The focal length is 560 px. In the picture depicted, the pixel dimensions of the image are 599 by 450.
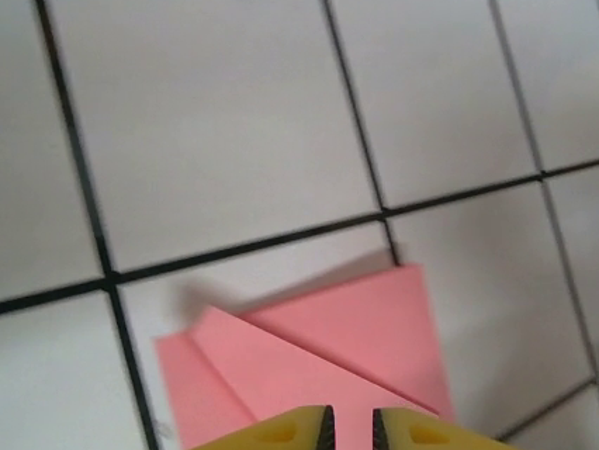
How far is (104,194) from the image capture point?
0.16 meters

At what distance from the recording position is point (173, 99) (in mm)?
177

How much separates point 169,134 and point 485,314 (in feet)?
0.47

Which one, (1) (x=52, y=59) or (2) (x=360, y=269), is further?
(2) (x=360, y=269)

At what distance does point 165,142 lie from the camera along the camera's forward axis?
0.17 m

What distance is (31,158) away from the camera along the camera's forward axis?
0.15 meters

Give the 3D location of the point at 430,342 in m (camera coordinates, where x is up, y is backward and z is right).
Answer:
(-0.045, -0.207, 0.050)

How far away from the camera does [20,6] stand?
0.528 feet

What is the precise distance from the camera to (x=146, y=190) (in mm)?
169

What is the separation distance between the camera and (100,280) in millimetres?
158

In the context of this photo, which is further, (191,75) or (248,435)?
(191,75)

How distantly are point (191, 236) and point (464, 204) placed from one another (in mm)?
118

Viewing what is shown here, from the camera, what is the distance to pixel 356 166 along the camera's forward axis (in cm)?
20.7

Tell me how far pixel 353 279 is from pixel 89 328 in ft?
0.29

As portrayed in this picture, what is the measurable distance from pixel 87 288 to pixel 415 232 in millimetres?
119

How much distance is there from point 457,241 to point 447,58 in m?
0.08

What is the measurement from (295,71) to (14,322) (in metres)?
0.12

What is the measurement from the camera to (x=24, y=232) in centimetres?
15.2

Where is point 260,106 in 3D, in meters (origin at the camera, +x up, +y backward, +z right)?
(0.040, -0.192, -0.013)

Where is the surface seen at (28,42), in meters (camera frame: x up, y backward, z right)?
(0.050, -0.160, -0.075)

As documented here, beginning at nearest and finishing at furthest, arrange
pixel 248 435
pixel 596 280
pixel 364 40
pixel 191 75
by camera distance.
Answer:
pixel 248 435
pixel 191 75
pixel 364 40
pixel 596 280

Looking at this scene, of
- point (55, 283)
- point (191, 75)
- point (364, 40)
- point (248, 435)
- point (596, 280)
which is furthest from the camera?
point (596, 280)

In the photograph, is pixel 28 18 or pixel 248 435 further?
pixel 28 18
